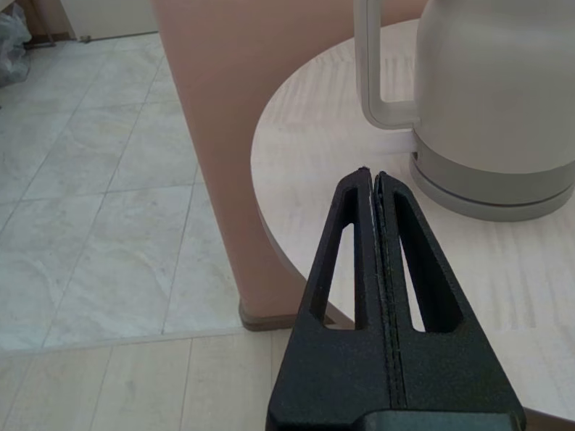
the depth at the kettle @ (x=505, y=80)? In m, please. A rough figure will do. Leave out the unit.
0.3
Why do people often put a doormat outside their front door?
To wipe dirt off shoes
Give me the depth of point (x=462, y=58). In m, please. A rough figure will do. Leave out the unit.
0.3
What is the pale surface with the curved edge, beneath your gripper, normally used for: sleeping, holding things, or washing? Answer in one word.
Holding
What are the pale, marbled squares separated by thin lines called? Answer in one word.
Tiles
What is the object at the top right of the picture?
It is a light-coloured kettle or jug with a handle.
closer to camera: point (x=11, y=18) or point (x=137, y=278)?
point (x=137, y=278)
